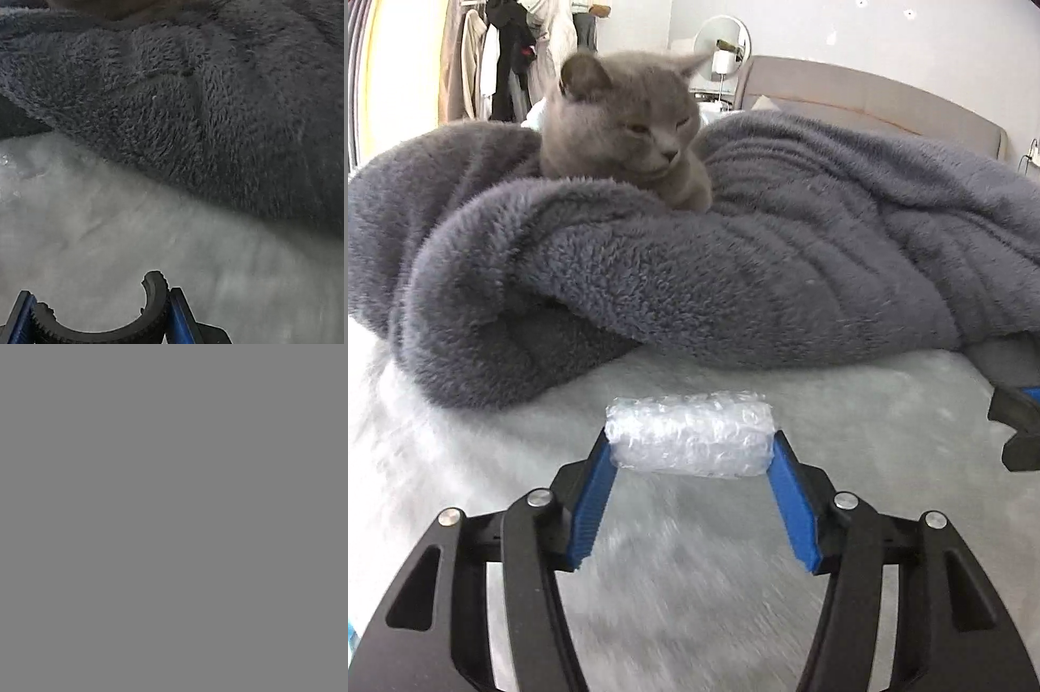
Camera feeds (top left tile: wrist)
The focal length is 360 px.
From the look of it, the spot at pixel (x=272, y=321) is 7 in from the camera.
Along the camera's viewing axis, the spot at pixel (x=9, y=76) is 9 in out.
distance from the spot at pixel (x=246, y=289) to the spot at pixel (x=5, y=193) is roughly 8 in
Along the camera's viewing axis, the spot at pixel (x=87, y=126) is 9 in out.
The spot at pixel (x=246, y=289) is at a depth of 8 in.
The camera is separated from the spot at pixel (x=5, y=193) by 10 in.
